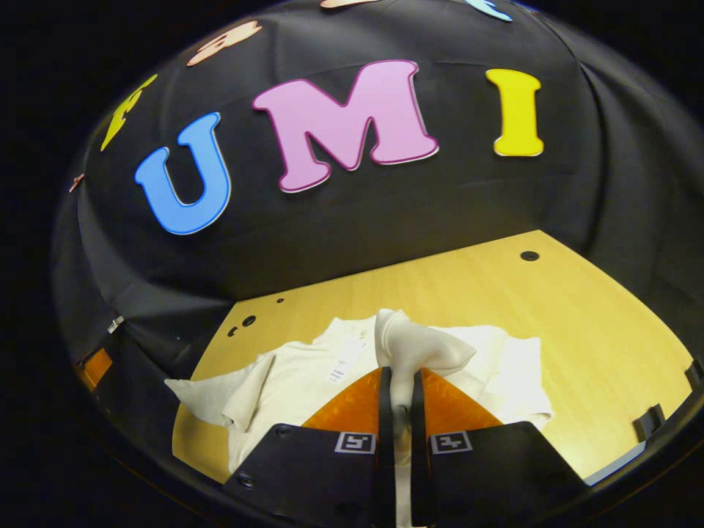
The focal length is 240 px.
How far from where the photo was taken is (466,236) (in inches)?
24.87

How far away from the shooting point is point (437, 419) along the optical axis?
0.070 meters

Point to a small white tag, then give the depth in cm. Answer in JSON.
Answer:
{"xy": [347, 359], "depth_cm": 41.8}

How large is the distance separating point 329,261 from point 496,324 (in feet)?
1.572

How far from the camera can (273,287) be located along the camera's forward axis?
75.2cm

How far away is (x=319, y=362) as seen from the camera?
433 millimetres

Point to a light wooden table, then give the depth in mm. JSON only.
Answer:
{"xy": [582, 330], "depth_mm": 252}

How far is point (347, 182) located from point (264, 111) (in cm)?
28.6

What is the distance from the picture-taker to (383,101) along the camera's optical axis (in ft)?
1.261

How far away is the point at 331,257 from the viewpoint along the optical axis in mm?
670

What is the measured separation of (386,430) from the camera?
2.63 inches

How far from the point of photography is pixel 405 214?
583mm

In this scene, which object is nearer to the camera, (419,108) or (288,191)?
(419,108)

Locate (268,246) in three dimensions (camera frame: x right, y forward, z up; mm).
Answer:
(-239, 635, 57)

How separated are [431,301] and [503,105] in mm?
590

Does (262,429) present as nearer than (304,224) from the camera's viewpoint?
Yes

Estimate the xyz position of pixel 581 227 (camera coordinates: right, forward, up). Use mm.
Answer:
(778, 514, 157)

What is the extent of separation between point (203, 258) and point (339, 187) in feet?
1.610

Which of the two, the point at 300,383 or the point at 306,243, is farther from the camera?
the point at 306,243
